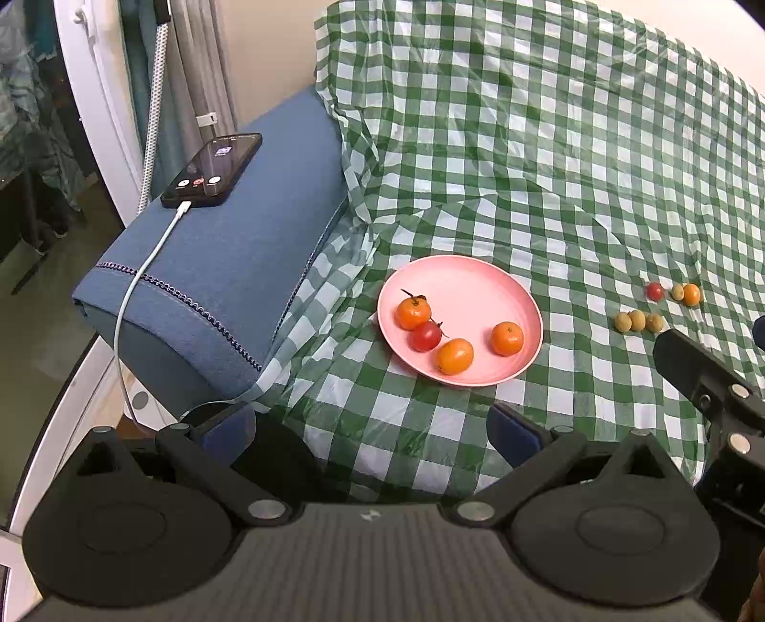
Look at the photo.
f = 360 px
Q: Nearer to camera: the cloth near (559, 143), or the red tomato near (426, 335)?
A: the red tomato
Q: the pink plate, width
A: 19.7 centimeters
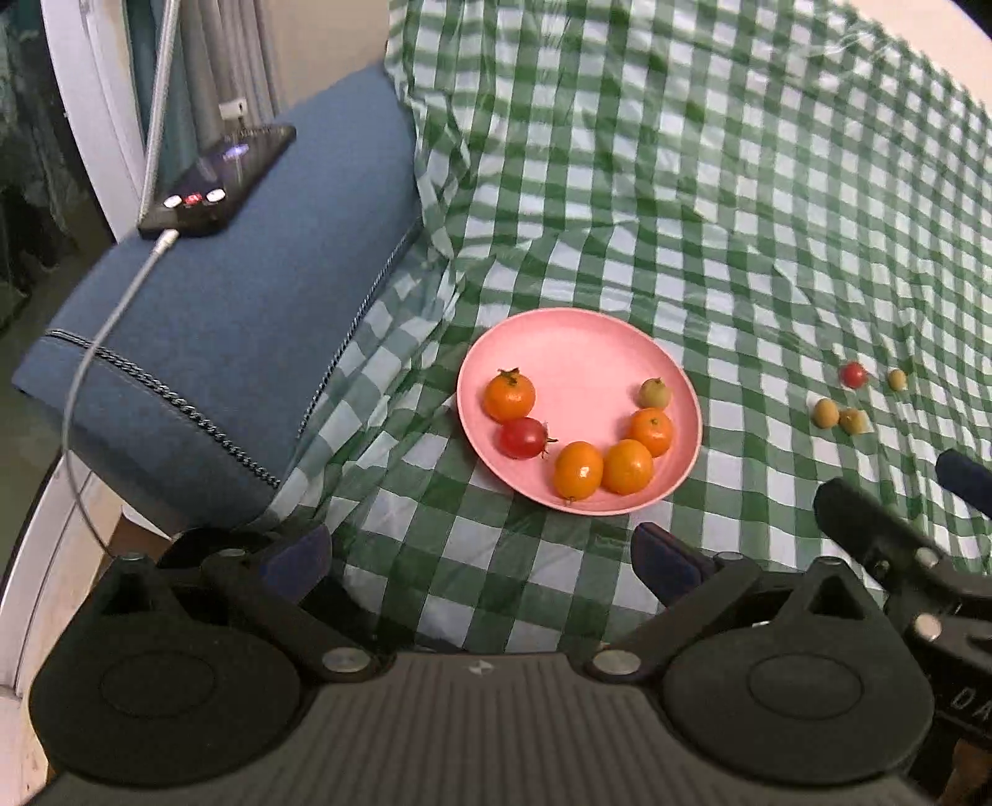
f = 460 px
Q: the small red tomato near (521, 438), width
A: 3.6 centimeters
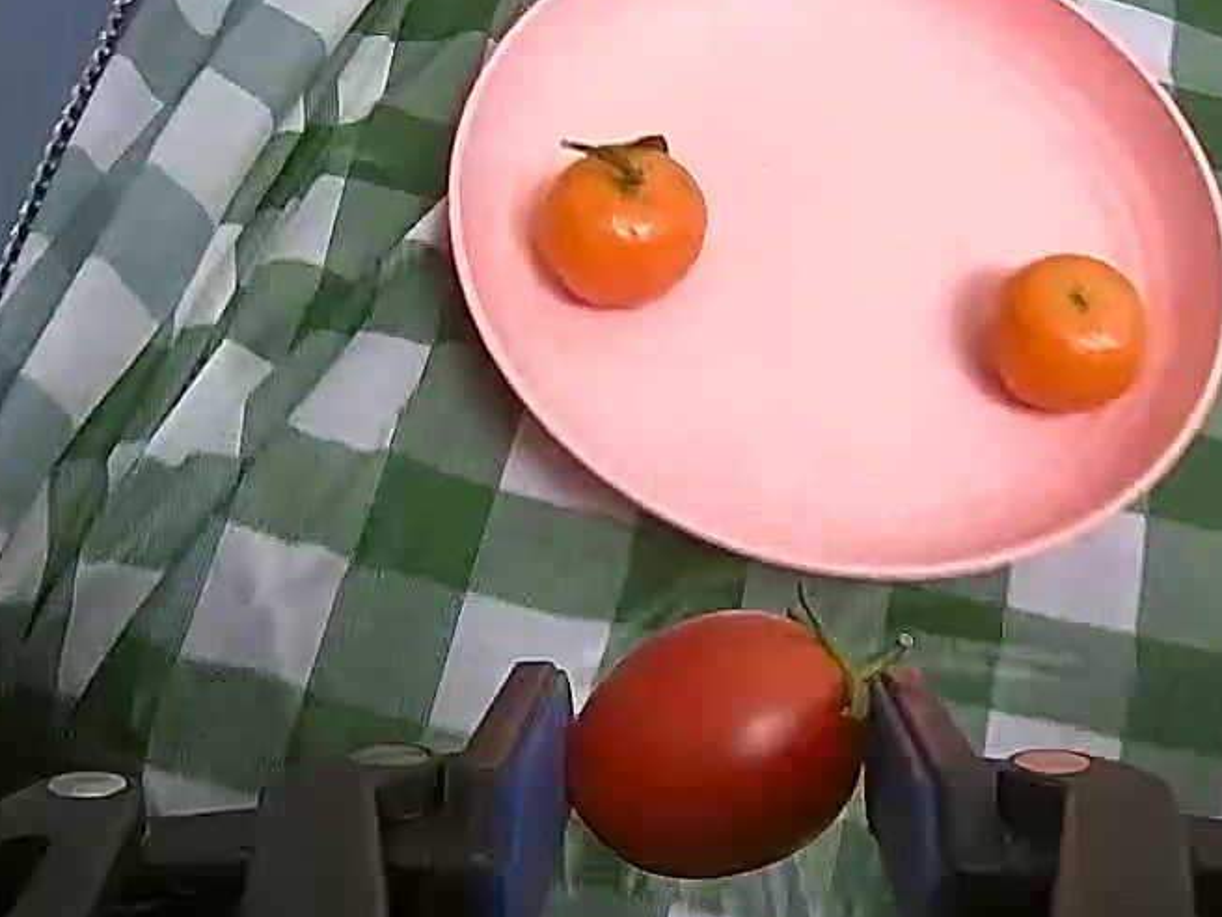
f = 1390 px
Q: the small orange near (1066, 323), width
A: 3.8 centimeters
